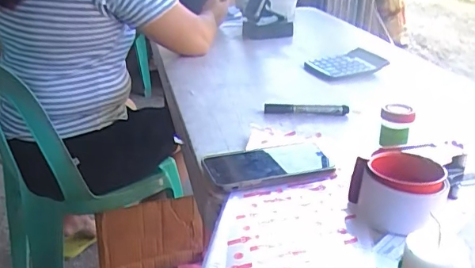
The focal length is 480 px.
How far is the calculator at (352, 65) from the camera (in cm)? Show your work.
Edge pixels: (308, 71), (382, 57)
Real size ≈ 16.7 cm
Size in pixels = √((382 − 308)² + (71 − 57)²) = 75 px
Distance from the camera = focal length × real size ÷ size in pixels = 480 × 16.7 ÷ 75 = 106.9 cm
